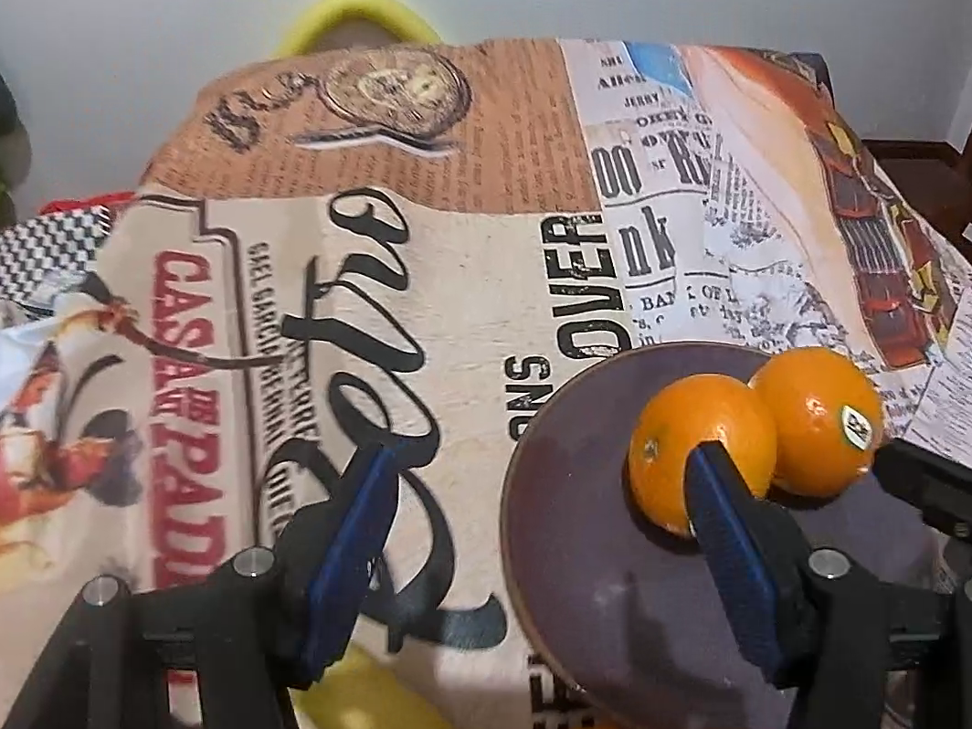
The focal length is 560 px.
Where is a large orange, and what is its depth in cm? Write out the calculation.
Location: (697, 409)
Endpoints: (630, 488), (768, 409)
Apparent span = √((768 - 630)² + (488 - 409)²) = 159 px
Real span ≈ 5.9 cm
Distance from the camera = focal length × real span / apparent span = 560 × 5.9 / 159 = 20.8 cm
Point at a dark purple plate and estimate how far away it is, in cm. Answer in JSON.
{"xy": [616, 603], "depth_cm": 19.0}
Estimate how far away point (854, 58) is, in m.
1.403
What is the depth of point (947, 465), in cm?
11.9
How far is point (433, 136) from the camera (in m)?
0.406
